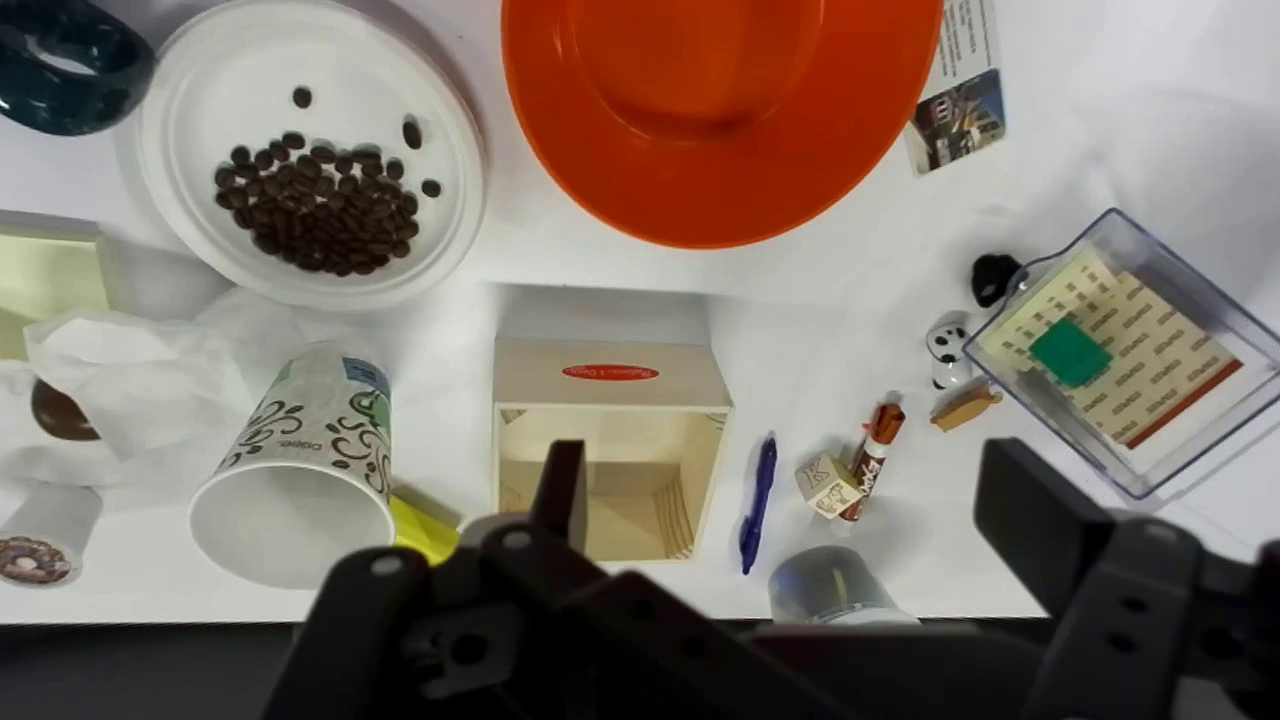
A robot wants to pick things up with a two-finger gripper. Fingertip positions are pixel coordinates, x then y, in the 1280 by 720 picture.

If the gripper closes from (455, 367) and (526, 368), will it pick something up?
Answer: No

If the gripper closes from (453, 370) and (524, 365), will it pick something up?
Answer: No

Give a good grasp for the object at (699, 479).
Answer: [[673, 455], [728, 454]]

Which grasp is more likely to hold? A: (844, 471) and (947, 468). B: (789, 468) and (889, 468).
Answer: B

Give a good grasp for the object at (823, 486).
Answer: [[788, 471], [885, 474]]

